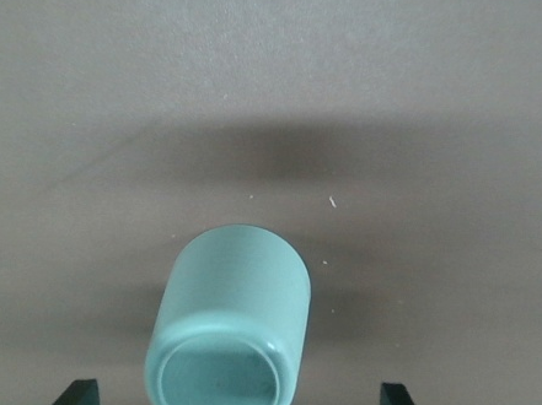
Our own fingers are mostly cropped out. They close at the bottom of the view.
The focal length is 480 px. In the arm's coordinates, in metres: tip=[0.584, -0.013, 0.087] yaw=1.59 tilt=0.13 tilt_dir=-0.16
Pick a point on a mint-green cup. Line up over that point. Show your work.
Mint-green cup: at (221, 366)
Going straight down, the gripper lands at: (246, 380)
Error right in the picture ≈ -0.009 m
Error up in the picture ≈ 0.006 m
Picture right, in the arm's axes = (cos(yaw), sin(yaw)) = (cos(1.59), sin(1.59)) = (-0.019, 1.000)
Picture up, in the arm's axes = (-sin(yaw), cos(yaw)) = (-1.000, -0.019)
Move = error right * picture right + error up * picture up = -0.009 * (-0.019, 1.000) + 0.006 * (-1.000, -0.019) = (-0.006, -0.009) m
Target = tip + move = (0.584, -0.013) + (-0.006, -0.009) = (0.578, -0.022) m
Distance to move = sqrt((-0.006)^2 + (-0.009)^2) = 0.011 m
Lined up before moving (within 0.02 m)? 0.011 < 0.02, so yes
